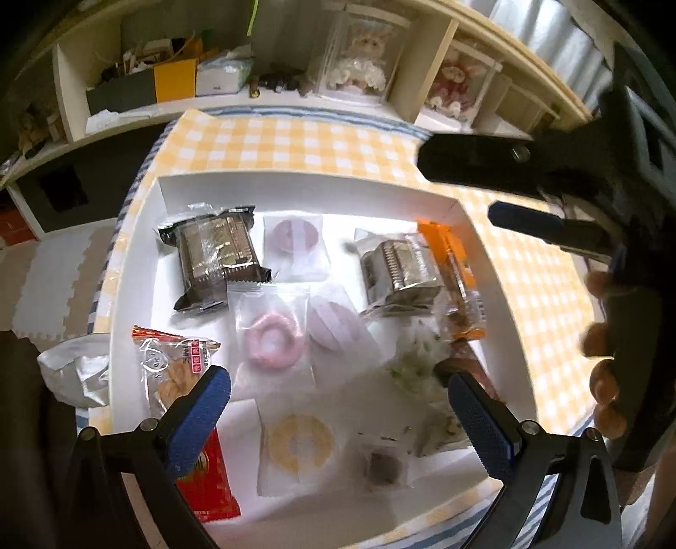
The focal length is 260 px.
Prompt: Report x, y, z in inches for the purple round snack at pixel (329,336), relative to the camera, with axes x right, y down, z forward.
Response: (-0.3, 1.3, 8.0)

